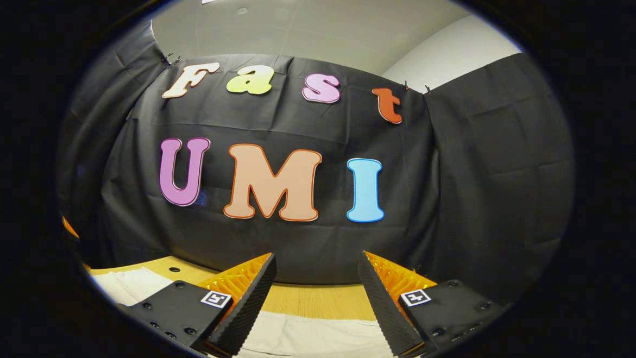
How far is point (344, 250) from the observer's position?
2.134ft

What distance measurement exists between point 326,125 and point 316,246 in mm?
574

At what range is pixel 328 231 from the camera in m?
0.651

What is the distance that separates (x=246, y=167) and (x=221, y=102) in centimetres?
38.9

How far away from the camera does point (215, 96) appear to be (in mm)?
635

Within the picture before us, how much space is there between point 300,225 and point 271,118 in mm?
506

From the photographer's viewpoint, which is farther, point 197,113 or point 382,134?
point 382,134

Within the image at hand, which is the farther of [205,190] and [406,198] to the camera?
[406,198]

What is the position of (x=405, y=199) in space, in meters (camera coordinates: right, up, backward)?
(0.412, -0.110, -0.741)

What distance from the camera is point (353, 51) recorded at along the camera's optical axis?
72.22 inches

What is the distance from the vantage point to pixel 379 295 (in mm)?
82

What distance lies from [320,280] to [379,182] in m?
0.552

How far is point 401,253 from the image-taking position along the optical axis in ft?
2.291

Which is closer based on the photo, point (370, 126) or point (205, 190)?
point (205, 190)

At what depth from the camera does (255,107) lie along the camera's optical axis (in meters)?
0.675

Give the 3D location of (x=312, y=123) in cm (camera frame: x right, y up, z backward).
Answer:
(-2.6, 27.3, -71.2)

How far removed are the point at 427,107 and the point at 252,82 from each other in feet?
3.769

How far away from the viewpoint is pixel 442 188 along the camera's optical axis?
0.811 m

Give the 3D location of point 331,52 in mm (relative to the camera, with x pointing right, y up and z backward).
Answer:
(198, 2085, -1883)

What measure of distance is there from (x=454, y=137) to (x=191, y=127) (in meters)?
1.383

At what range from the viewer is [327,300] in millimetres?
511
